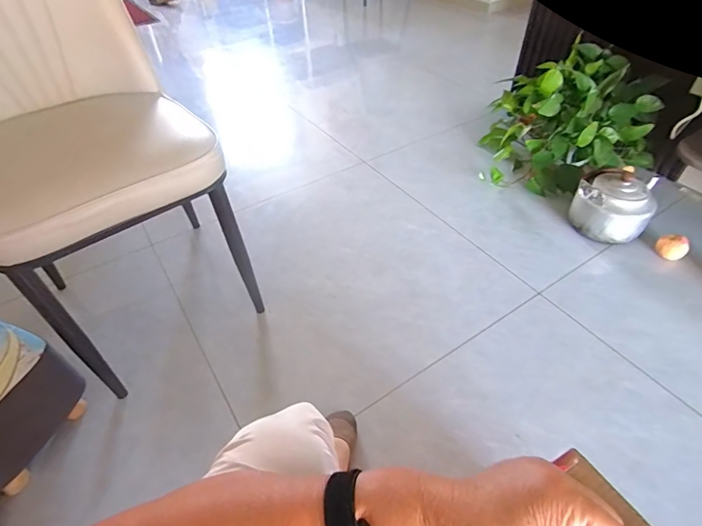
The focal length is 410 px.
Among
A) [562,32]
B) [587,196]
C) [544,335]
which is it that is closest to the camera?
[544,335]

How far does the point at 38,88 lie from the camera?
0.807 meters

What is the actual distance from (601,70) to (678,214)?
556 mm

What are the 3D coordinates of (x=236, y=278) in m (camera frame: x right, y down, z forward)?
(-0.281, 0.037, 1.003)

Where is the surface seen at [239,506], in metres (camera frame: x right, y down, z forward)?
(-0.074, 0.163, 0.273)

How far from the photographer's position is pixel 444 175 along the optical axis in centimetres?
148.8

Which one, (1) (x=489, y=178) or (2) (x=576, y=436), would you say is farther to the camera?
(1) (x=489, y=178)

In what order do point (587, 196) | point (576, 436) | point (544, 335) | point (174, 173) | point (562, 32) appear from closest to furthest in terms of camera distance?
point (174, 173), point (576, 436), point (544, 335), point (587, 196), point (562, 32)

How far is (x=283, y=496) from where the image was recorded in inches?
10.85

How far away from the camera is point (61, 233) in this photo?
645 mm

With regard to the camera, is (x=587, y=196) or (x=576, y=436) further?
(x=587, y=196)

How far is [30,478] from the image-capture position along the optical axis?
78.4 centimetres

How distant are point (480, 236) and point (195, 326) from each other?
0.863m

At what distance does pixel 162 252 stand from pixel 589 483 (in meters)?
0.910

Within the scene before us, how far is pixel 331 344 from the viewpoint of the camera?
100.6 centimetres

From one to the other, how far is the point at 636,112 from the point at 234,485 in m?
1.465

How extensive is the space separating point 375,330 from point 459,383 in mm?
231

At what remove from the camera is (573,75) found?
4.422 feet

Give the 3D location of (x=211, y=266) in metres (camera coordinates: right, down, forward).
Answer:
(-0.336, 0.008, 0.988)

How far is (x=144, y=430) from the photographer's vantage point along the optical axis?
0.865m

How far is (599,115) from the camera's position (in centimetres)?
128.8

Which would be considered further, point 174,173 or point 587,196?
point 587,196

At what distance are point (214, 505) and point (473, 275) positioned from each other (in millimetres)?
927
